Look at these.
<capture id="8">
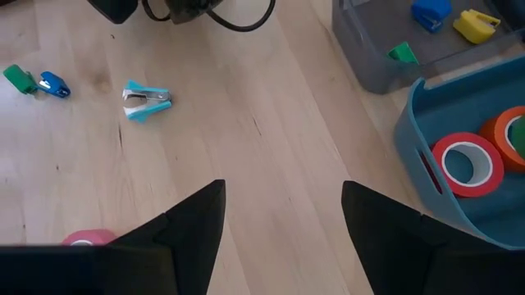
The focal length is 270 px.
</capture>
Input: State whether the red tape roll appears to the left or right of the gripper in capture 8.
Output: right
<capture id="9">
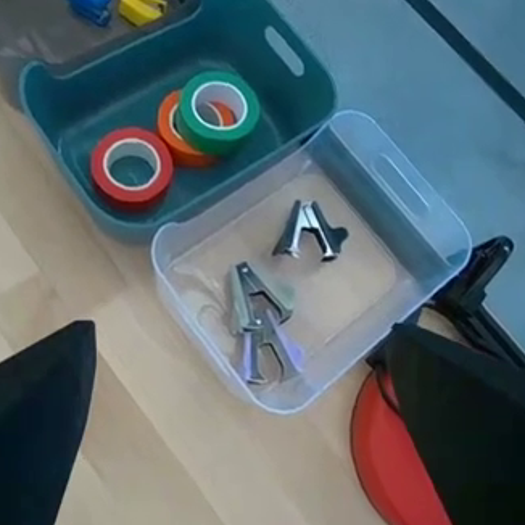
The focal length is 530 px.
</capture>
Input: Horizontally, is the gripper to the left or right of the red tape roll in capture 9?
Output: right
